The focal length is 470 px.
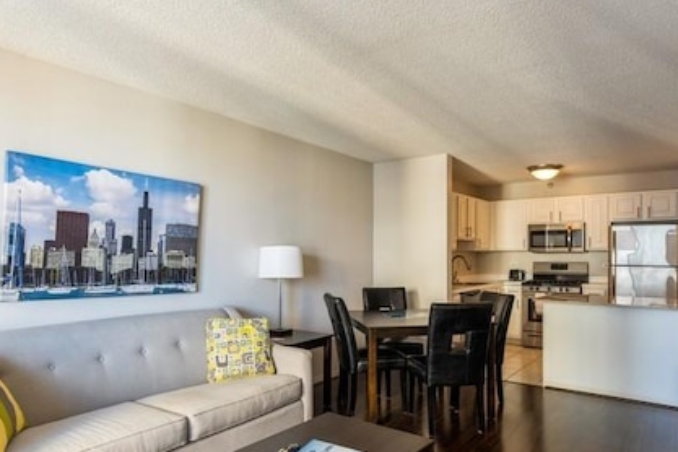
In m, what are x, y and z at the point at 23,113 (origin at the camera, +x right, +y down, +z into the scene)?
(-1.76, -0.62, 2.76)

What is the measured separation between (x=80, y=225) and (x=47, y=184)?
0.28 metres

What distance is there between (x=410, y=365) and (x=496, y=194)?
4.40 meters

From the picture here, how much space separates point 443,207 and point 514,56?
2.55 meters

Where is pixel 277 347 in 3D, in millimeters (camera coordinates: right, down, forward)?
(-431, 861, 3321)

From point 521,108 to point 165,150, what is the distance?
2.61 m

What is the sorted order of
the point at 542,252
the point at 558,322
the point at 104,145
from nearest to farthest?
the point at 104,145 < the point at 558,322 < the point at 542,252

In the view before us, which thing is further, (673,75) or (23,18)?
(673,75)

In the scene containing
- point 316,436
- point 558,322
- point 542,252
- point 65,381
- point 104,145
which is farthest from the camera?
point 542,252

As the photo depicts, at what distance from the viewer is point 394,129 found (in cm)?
414

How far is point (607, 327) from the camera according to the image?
13.5ft

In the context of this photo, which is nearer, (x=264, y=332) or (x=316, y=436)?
(x=316, y=436)

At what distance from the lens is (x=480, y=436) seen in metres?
3.17

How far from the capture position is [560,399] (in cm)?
401

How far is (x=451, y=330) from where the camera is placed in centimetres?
325

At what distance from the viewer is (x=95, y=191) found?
3.00m

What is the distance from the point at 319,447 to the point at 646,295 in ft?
17.3

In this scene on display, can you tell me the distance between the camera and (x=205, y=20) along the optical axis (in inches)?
91.9

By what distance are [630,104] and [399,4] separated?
2.25 m

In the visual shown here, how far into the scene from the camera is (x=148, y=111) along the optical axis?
3.36 metres

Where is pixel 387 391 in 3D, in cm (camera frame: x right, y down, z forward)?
(45, 152, 426)

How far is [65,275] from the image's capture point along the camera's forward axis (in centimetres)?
284

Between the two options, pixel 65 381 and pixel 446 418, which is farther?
pixel 446 418
